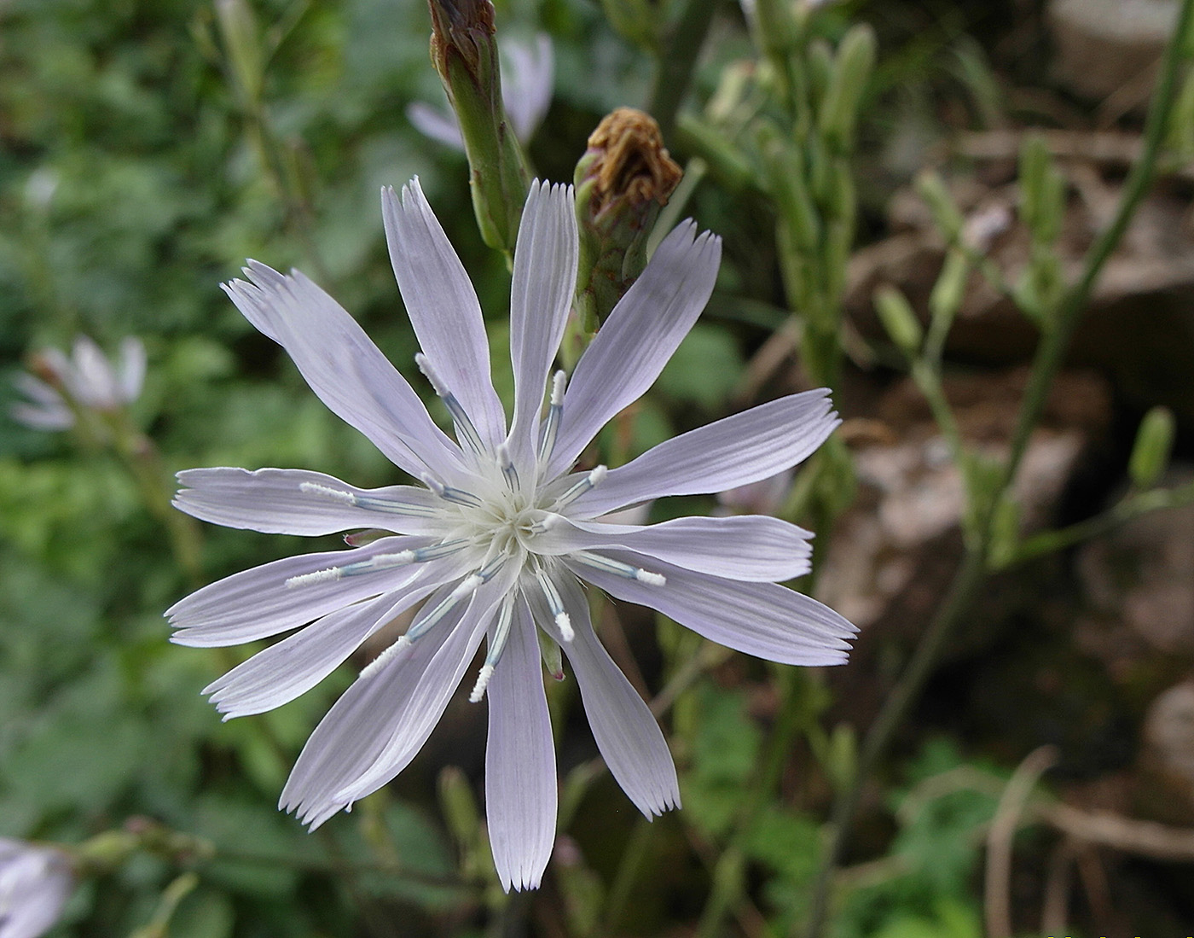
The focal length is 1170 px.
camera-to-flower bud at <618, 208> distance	0.058 m
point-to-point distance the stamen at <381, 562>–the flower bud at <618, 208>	0.023 m
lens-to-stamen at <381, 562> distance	0.063 m
